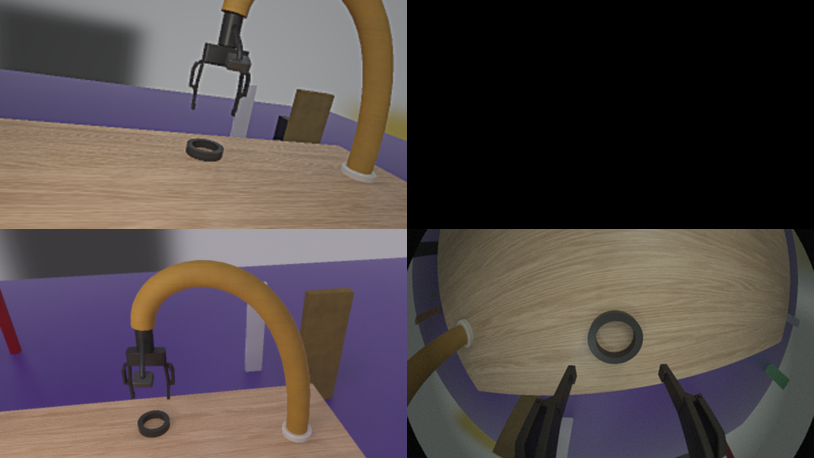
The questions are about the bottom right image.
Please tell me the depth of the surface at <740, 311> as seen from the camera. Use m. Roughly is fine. Close to 0.25m.
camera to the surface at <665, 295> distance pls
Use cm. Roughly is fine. It's 24cm away.
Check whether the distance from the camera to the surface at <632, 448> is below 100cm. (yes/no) no
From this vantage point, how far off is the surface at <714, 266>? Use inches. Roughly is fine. Maybe 8in.
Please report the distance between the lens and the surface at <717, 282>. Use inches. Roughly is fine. Estimated at 9in.
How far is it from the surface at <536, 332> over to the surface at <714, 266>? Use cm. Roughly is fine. My estimate is 43cm.
